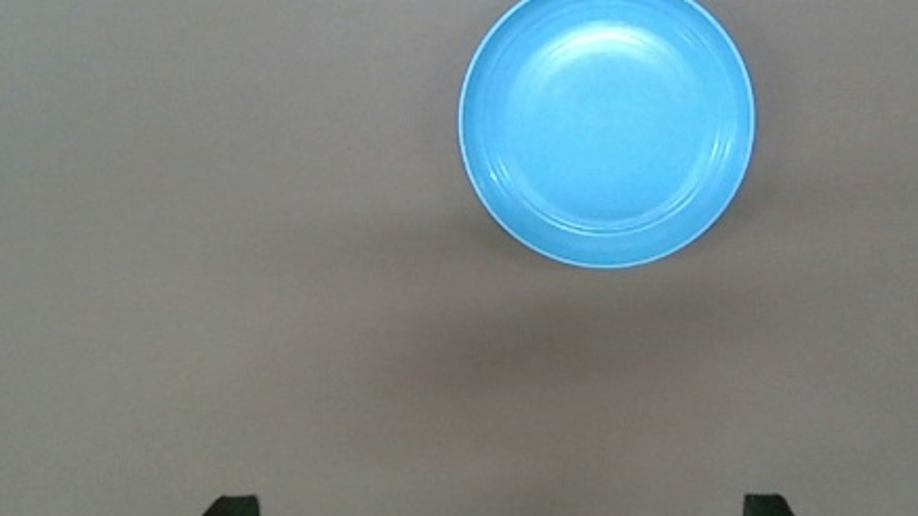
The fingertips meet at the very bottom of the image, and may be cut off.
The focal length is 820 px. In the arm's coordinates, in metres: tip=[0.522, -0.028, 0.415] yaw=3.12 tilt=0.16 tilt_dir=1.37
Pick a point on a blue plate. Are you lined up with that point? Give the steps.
Blue plate: pixel (607, 106)
Spot straight below the gripper: (558, 148)
Error right in the image ≈ 0.034 m
Error up in the image ≈ 0.029 m
Image right, in the arm's axes = (cos(yaw), sin(yaw)) = (cos(3.12), sin(3.12)) = (-1.000, 0.022)
Image up, in the arm's axes = (-sin(yaw), cos(yaw)) = (-0.022, -1.000)
Move = error right × image right + error up × image up = 0.034 × (-1.000, 0.022) + 0.029 × (-0.022, -1.000) = (-0.035, -0.028) m
New position = tip + move = (0.522, -0.028) + (-0.035, -0.028) = (0.487, -0.056) m
Length of the move = √((-0.035)² + (-0.028)²) = 0.045 m
Lined up (within 0.02 m)? 0.045 ≥ 0.02, so no
